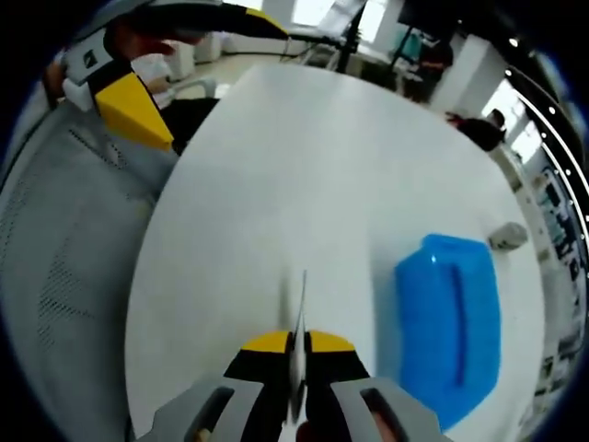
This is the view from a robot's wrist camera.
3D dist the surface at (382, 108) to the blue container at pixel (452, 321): 42.6 cm
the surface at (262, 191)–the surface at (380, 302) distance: 14.7 cm
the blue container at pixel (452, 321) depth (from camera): 14.7 cm
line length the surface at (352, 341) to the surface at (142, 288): 17.6 cm
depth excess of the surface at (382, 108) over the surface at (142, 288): 21.9 cm
